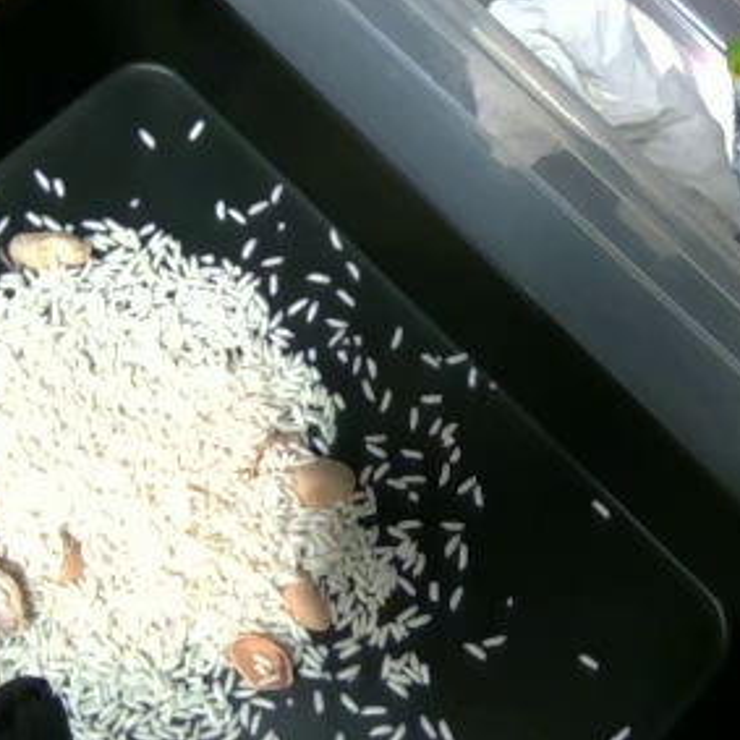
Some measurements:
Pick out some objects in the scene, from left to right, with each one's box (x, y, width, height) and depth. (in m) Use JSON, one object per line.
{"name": "brown nut", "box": [5, 233, 87, 39], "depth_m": 0.232}
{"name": "brown nut", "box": [230, 635, 63, 55], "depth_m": 0.224}
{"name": "brown nut", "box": [282, 578, 50, 55], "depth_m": 0.228}
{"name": "brown nut", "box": [293, 458, 63, 52], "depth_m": 0.235}

